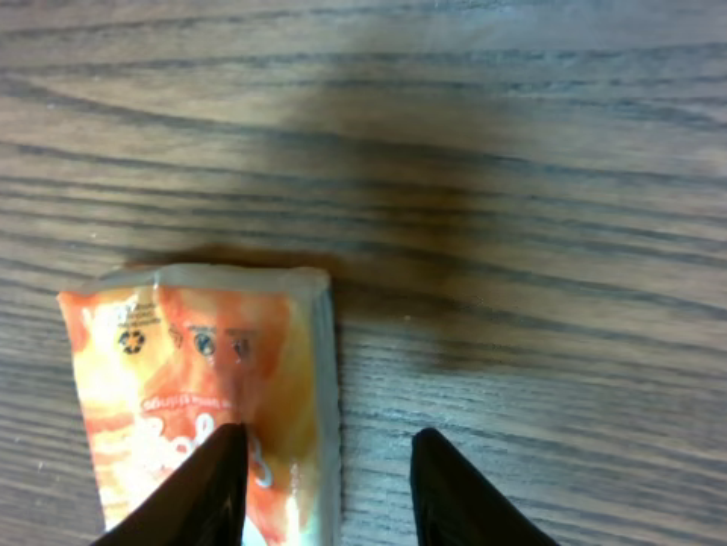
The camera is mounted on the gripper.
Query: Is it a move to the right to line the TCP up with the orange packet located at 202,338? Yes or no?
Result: no
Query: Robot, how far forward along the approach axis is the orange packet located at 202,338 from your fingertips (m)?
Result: Roughly 0.011 meters ahead of the tips.
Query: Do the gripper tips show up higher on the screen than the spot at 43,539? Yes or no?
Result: Yes.
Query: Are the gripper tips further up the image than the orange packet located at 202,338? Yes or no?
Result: No.
